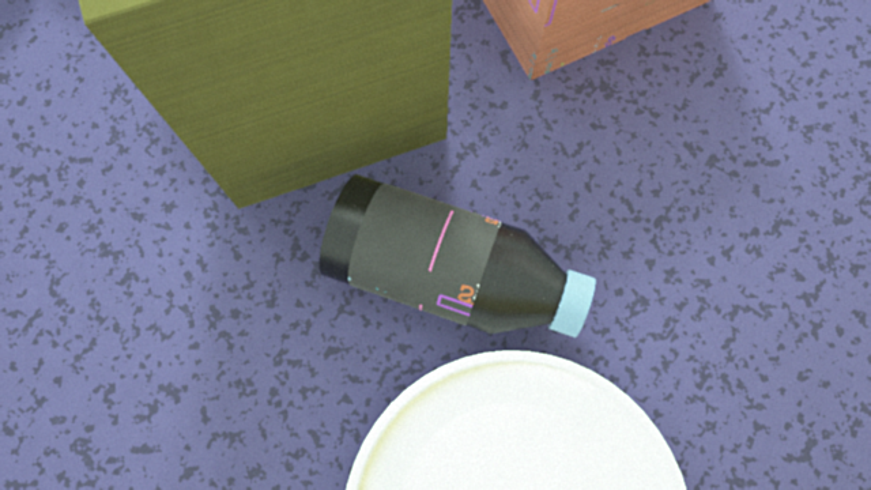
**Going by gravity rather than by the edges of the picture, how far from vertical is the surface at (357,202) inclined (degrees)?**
76°

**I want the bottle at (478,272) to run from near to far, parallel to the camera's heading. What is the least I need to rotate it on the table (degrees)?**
71°

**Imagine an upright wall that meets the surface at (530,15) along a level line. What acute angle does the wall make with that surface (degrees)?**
0°

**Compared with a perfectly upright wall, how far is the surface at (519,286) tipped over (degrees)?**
58°

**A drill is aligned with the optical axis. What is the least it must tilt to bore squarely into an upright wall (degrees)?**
74°

